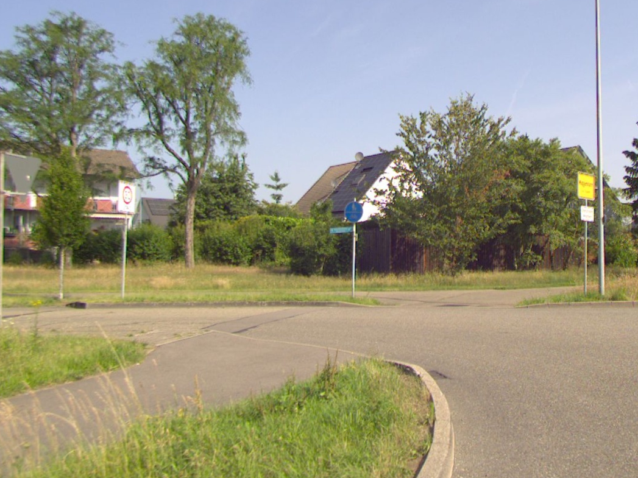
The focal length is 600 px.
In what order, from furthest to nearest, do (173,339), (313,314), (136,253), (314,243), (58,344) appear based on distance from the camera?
(136,253) → (314,243) → (313,314) → (173,339) → (58,344)

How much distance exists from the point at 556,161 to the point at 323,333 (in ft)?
75.0

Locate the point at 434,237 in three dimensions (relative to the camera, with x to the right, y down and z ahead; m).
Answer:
(5.11, -0.08, 26.11)

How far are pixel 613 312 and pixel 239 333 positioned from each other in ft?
25.5

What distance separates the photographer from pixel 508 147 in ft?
88.1

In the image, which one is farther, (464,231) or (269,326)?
(464,231)

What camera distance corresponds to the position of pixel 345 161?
71099mm

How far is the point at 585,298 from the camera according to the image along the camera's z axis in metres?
14.3

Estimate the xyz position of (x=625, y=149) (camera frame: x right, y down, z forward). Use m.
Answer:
(21.61, -6.06, 40.53)

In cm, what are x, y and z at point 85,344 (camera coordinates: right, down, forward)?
(-325, 143, 892)

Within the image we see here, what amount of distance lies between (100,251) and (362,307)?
92.8ft

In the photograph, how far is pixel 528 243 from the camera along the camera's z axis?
101 feet

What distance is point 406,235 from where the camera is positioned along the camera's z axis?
30.3m

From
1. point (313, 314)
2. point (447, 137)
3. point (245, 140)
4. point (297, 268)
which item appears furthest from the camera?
point (245, 140)

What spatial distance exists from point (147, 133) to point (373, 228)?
12167 millimetres

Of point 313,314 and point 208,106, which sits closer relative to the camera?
point 313,314

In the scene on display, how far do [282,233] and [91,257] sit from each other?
12.6 m

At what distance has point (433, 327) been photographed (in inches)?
427

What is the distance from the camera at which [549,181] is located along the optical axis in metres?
28.4

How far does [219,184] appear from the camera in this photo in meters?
54.7

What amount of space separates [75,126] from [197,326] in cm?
2948

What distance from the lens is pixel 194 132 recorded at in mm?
34751

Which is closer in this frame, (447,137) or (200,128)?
(447,137)
